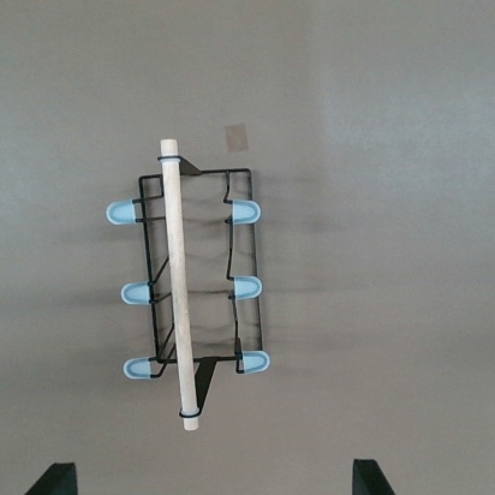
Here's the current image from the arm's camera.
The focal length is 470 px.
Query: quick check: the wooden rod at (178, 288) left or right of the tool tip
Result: left
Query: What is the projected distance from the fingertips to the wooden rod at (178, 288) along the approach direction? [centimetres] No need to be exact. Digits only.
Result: 21
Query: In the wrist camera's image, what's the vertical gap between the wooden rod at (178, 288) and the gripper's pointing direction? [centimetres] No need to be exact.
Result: 5 up
